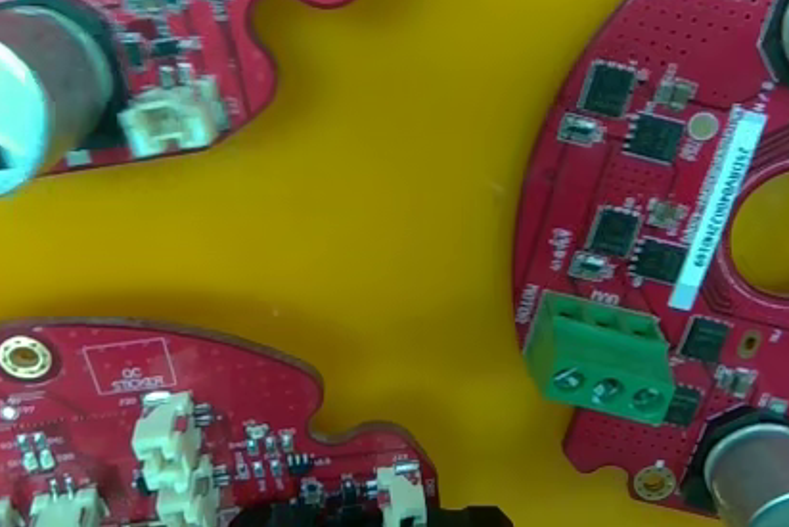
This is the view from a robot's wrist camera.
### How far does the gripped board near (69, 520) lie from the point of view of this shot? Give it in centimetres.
10 centimetres

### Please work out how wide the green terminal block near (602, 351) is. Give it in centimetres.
2 centimetres

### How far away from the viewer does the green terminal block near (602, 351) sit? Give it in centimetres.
9 centimetres

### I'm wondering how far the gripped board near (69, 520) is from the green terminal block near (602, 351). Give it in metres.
0.07 metres

